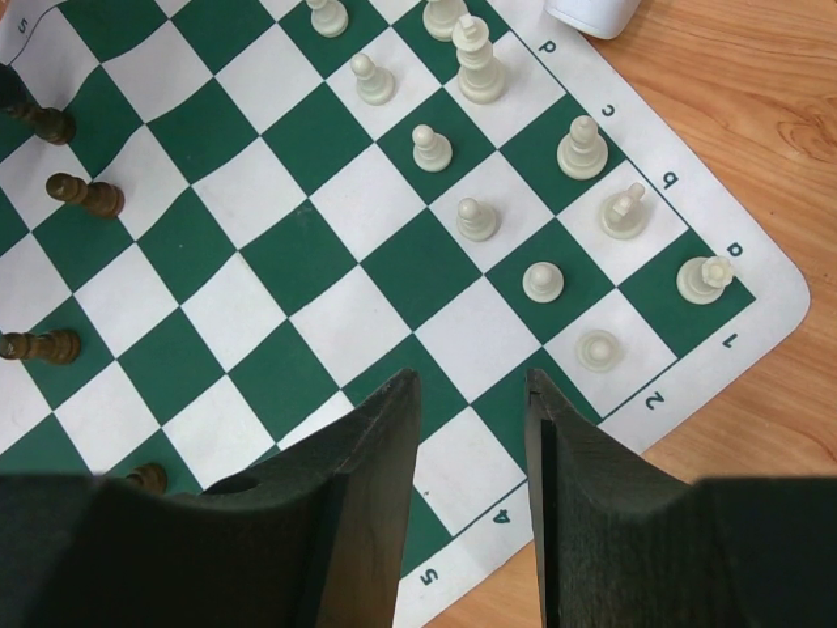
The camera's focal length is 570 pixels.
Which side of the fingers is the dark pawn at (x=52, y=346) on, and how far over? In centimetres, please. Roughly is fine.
I'd say 18 cm to the left.
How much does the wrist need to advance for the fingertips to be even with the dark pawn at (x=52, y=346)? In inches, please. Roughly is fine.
Estimated 2 in.
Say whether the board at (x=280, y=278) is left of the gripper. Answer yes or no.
Yes.
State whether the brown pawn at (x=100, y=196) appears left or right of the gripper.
Easy: left.
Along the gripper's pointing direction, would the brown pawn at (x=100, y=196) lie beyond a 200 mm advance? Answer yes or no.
No.
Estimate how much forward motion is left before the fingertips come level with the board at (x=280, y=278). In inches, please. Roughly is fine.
3 in forward.
